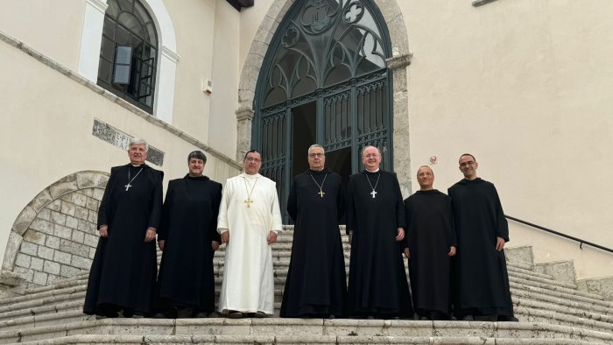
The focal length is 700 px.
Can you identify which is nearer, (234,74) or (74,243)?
(74,243)

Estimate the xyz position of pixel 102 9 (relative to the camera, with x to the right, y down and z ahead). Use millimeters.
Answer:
(-3153, -2519, 10734)

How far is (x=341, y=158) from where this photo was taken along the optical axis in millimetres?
13320

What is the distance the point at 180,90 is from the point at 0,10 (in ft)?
12.0

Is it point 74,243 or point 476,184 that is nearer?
point 476,184

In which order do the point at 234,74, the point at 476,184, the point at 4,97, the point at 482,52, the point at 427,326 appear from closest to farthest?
1. the point at 427,326
2. the point at 476,184
3. the point at 4,97
4. the point at 482,52
5. the point at 234,74

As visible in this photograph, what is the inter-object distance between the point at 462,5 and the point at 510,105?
6.41 ft

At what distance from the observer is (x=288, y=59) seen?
43.4ft

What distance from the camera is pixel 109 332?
507 centimetres

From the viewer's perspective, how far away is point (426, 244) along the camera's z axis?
5684mm

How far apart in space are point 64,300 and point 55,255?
2.33 m

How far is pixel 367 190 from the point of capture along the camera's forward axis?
19.3 feet

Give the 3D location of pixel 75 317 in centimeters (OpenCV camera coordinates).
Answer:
(-199, 125, 600)

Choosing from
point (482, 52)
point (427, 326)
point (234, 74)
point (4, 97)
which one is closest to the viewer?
point (427, 326)

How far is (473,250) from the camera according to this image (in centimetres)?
570

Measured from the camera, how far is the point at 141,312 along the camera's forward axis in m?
5.63

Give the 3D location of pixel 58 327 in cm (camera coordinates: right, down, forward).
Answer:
(-193, 120, 541)

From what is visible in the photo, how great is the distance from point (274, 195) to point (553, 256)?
15.1 ft

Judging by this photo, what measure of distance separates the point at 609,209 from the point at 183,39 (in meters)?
7.65

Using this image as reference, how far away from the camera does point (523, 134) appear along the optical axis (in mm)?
9680

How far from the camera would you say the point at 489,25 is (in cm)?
1048

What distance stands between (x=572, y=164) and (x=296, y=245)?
5.06 meters

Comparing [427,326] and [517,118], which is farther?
[517,118]
